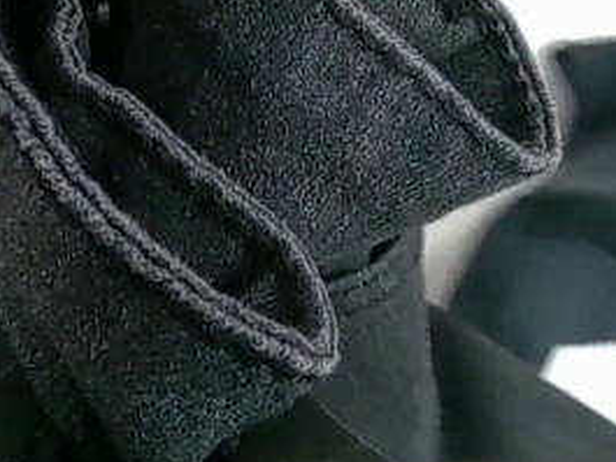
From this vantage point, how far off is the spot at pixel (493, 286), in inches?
Depth: 16in.
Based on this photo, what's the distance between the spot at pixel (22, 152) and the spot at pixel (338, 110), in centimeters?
Just about 3cm.
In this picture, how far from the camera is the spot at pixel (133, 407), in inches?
Estimated at 3in.
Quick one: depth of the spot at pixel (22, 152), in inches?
I'd estimate 3in.
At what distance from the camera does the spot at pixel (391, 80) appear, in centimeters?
Around 9cm.
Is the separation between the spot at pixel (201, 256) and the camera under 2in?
no
